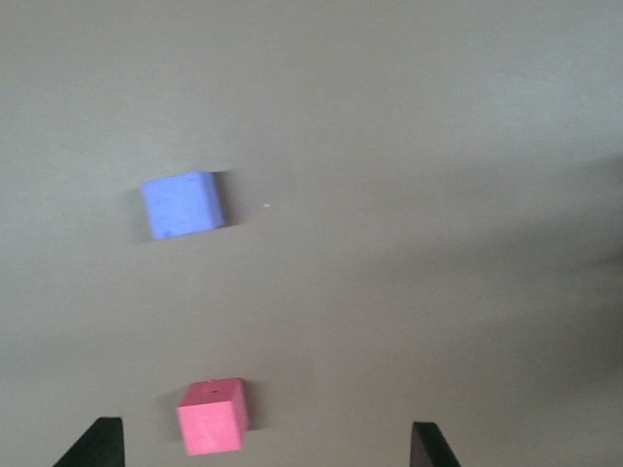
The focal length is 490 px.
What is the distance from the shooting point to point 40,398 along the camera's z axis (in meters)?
0.571

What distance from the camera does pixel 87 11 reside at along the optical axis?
0.518 metres

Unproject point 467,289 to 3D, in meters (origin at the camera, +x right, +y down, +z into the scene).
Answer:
(0.177, 0.064, 0.553)

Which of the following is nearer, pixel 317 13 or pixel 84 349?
pixel 317 13

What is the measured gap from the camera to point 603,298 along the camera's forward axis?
554 millimetres

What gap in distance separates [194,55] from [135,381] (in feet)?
1.240

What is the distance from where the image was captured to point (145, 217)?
544mm

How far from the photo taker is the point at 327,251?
0.548 m

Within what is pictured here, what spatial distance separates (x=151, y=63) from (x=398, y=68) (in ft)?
0.860

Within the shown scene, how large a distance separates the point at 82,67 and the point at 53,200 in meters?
0.149

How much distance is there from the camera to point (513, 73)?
1.723ft

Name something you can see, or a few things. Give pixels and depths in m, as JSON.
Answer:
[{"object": "purple-blue cube", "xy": [182, 205], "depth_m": 0.483}, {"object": "pinkish-red cube", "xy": [212, 417], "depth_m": 0.513}]

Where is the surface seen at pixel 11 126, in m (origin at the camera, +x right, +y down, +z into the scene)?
(-0.330, -0.118, 0.532)

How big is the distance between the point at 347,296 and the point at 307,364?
94 mm

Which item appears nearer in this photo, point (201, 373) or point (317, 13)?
point (317, 13)

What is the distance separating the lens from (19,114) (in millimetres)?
531

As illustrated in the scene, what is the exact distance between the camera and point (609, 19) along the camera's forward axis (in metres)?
0.519
